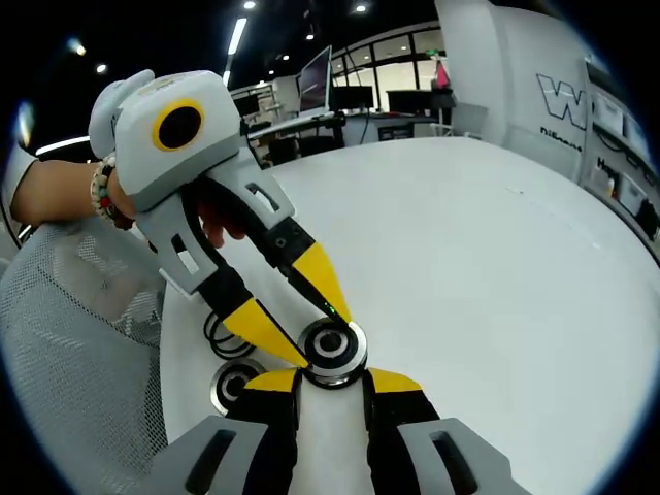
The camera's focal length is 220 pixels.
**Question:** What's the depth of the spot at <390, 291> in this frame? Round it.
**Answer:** The spot at <390, 291> lies at roughly 7 inches from the camera.

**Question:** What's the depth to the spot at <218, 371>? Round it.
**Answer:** The spot at <218, 371> lies at roughly 4 inches from the camera.

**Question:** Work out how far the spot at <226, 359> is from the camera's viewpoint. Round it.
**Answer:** The spot at <226, 359> appears at a camera distance of 5 inches.

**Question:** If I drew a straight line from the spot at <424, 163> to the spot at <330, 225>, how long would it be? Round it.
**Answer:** As the crow flies, the spot at <424, 163> to the spot at <330, 225> is 13 inches.

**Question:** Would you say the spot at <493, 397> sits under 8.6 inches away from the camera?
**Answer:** Yep

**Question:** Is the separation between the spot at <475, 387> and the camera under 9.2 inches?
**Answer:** Yep

